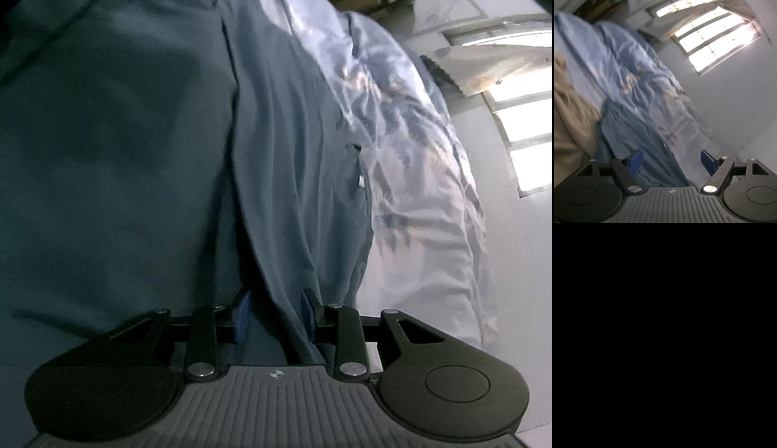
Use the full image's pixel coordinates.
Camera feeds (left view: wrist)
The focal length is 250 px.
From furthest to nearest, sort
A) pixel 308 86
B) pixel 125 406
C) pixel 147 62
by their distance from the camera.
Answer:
pixel 308 86
pixel 147 62
pixel 125 406

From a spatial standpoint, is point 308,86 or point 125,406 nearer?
point 125,406

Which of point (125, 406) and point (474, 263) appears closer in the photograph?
point (125, 406)

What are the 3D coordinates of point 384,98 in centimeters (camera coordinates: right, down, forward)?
(29.2, -35.8, 57.7)

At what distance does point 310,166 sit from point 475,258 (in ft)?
2.25

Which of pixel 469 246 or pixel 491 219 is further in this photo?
pixel 491 219

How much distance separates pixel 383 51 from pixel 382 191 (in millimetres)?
556

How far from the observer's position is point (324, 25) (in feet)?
1.72

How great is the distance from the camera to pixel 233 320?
0.285 ft

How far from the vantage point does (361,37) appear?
25.07 inches

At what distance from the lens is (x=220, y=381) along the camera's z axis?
52 mm

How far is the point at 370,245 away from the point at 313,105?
0.722 feet

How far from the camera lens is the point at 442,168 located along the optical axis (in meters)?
0.54

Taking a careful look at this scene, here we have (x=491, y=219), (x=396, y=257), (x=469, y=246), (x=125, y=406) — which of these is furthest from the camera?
(x=491, y=219)

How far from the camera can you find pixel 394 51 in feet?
2.12

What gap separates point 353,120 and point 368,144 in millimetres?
67

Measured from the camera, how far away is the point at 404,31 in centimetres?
93.6

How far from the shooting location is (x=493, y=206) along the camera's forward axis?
76.0cm

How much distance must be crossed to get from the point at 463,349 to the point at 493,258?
1074 mm

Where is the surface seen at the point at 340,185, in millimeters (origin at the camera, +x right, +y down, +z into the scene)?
(86, -62, 326)

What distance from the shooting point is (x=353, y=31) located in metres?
0.64

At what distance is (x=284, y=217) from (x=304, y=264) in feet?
0.13

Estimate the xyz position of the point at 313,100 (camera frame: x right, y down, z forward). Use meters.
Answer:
(0.049, -0.171, 0.300)
